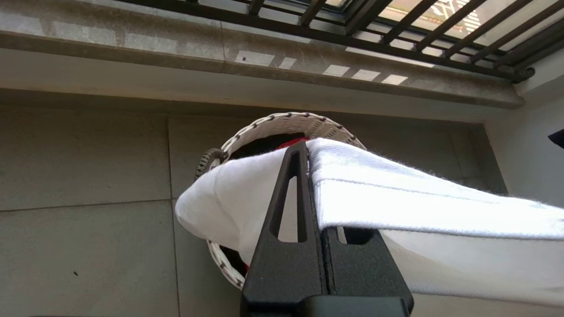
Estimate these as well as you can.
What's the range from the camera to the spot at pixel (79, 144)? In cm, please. About 77 centimetres.
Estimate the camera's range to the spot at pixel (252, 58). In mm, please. Depth: 722 millimetres.
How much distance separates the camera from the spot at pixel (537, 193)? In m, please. 1.20 metres or so.
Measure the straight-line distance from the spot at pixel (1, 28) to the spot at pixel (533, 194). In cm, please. 166 centimetres
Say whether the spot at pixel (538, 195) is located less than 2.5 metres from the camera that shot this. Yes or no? yes
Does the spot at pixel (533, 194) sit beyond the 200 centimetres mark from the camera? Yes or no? no
